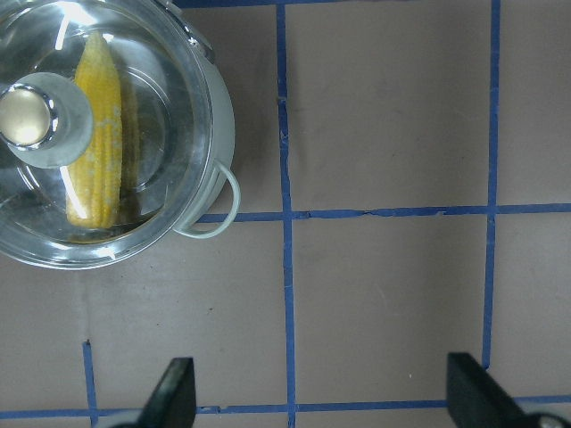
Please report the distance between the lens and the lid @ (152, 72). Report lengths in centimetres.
42.3 cm
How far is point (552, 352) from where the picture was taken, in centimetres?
50.0 cm
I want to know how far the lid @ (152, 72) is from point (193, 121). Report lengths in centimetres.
11.5 cm
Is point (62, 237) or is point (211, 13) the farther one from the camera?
point (211, 13)
